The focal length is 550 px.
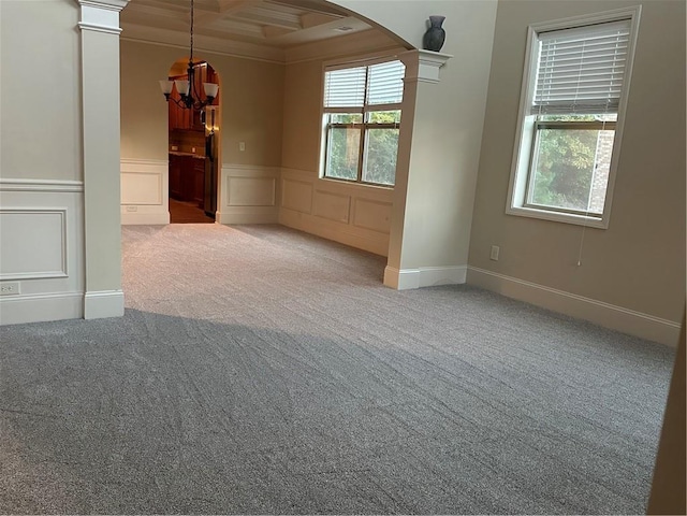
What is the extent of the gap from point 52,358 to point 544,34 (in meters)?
4.47

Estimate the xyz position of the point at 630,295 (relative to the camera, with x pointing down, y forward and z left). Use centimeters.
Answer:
(28, 420, -219)

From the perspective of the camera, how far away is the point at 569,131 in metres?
4.61

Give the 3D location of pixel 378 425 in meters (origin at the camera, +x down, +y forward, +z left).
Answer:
(0.79, 2.60, -0.16)

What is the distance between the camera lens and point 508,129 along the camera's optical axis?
501 centimetres

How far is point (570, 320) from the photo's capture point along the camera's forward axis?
4473 mm

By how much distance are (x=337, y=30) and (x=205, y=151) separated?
3.84 meters

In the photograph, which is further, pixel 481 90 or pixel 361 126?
pixel 361 126

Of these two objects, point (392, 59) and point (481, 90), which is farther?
point (392, 59)

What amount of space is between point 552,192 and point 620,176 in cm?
67

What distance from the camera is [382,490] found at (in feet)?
6.89

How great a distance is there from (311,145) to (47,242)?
487cm

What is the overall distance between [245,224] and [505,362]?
584cm

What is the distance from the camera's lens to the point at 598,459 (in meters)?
2.42

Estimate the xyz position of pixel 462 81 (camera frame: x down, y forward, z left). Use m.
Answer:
(-1.61, 5.02, -1.08)

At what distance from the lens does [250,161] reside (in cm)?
853

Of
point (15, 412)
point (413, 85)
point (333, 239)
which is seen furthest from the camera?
point (333, 239)

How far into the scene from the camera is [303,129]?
817cm

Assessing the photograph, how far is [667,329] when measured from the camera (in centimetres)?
400

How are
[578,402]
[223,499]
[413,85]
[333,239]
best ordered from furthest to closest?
[333,239]
[413,85]
[578,402]
[223,499]

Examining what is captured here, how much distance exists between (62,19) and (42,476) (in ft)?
8.91

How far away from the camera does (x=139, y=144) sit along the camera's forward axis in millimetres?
7730

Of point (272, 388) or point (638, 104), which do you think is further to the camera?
point (638, 104)
